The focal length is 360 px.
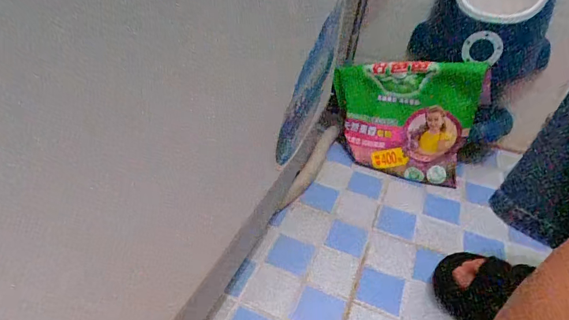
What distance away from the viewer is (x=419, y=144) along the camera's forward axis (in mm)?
726

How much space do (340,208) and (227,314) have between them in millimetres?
294

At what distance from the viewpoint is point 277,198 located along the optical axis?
71.3cm

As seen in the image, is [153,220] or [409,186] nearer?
[153,220]

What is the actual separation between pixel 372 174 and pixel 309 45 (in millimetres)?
308

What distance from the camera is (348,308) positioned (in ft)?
1.745

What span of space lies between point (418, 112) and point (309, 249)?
0.360 metres

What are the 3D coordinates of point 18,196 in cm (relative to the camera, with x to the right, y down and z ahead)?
(-39.4, 5.3, 52.7)

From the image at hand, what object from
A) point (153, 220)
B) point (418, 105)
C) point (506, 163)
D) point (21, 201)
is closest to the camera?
point (21, 201)

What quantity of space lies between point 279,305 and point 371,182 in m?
0.346

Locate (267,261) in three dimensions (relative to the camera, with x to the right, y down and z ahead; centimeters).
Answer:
(-2.8, 16.7, 58.8)

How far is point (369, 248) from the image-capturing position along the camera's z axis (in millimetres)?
614

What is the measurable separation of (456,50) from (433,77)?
0.390 meters

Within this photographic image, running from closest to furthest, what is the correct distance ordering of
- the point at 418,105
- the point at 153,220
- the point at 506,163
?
the point at 153,220, the point at 418,105, the point at 506,163

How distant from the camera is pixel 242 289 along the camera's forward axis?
544 millimetres

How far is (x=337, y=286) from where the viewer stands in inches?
21.99

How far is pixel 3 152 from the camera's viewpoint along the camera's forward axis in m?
0.496

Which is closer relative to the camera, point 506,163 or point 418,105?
point 418,105

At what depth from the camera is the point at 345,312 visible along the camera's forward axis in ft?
1.729

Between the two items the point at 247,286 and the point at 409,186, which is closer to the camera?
the point at 247,286

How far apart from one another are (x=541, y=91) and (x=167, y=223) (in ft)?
2.755

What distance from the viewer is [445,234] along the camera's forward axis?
648mm

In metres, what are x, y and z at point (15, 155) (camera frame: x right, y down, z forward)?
(-0.381, -0.006, 0.506)
